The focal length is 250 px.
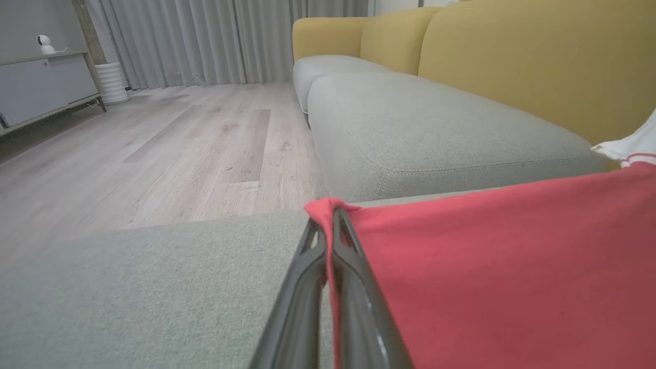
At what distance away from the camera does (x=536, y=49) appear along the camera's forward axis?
69.1cm

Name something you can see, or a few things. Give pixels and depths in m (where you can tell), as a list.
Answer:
- yellow backrest [512, 61]: 0.775 m
- low cabinet [41, 87]
- garment [512, 267]

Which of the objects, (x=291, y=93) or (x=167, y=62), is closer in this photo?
(x=291, y=93)

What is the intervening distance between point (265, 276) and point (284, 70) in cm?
336.4

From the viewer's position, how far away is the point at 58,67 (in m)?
1.621

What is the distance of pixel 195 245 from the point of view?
237 millimetres

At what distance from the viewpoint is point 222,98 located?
243.0 cm

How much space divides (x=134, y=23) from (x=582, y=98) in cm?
378.3

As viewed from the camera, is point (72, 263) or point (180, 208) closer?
point (72, 263)

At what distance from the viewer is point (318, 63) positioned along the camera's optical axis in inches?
64.29

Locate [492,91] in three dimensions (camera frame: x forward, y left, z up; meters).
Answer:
(0.863, -0.576, 0.367)

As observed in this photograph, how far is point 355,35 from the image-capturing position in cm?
222.9

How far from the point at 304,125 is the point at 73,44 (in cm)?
229.1

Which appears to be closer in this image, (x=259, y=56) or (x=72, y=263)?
(x=72, y=263)

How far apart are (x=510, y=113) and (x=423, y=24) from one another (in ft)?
3.060

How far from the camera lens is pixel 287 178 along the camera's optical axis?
3.537 feet

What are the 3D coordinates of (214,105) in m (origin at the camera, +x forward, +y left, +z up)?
(2.186, 0.990, 0.796)

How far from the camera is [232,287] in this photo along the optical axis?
0.189 metres
